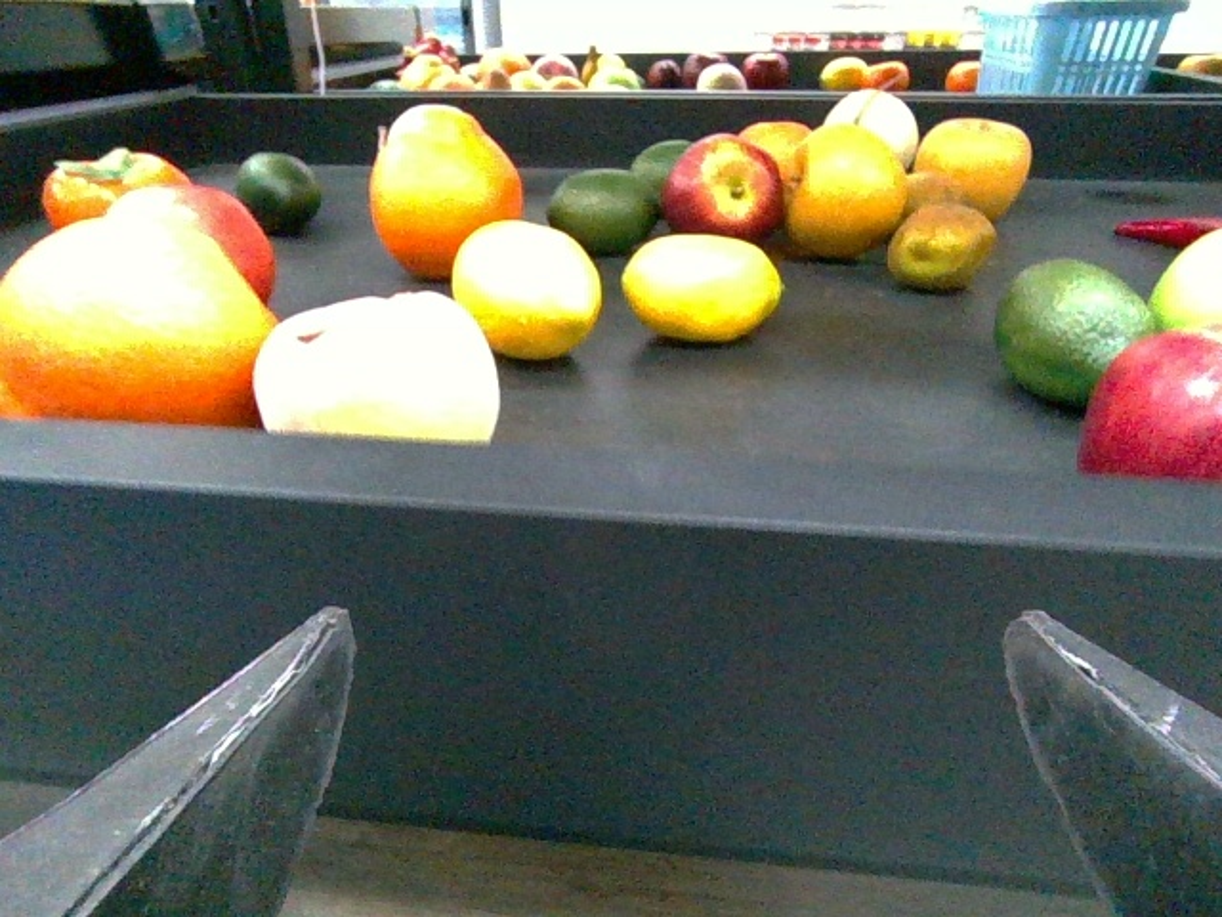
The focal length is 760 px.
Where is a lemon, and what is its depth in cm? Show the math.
Location: (526, 287)
Edge pixels: (483, 226), (574, 347)
Size in pixels = sqrt((574 - 483)^2 + (347 - 226)^2) = 151 px
True size ≈ 7.5 cm
Depth = focal length * true size / size in pixels = 760 * 7.5 / 151 = 37.7 cm
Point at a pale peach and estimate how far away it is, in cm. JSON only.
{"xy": [379, 369], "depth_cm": 22.4}
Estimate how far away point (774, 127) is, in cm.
55.9
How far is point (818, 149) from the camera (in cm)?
49.3
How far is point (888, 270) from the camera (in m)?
0.492
